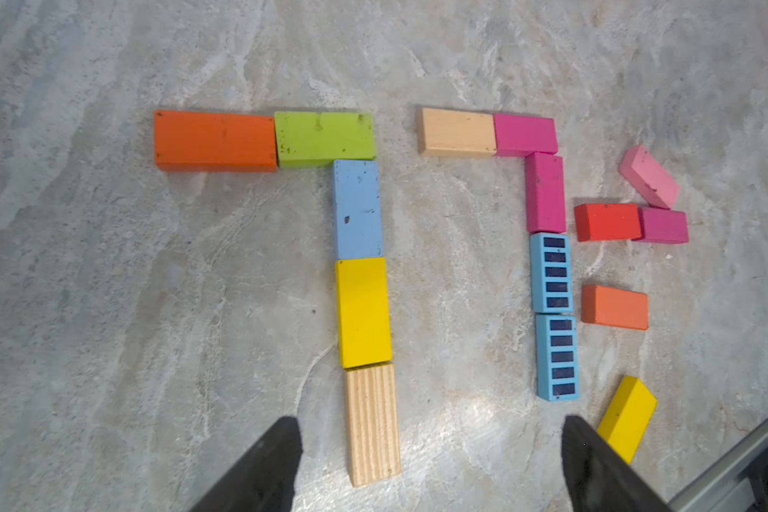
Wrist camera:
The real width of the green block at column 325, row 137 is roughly 0.03 meters.
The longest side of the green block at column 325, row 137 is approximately 0.06 meters.
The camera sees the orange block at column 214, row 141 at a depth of 0.20 meters.
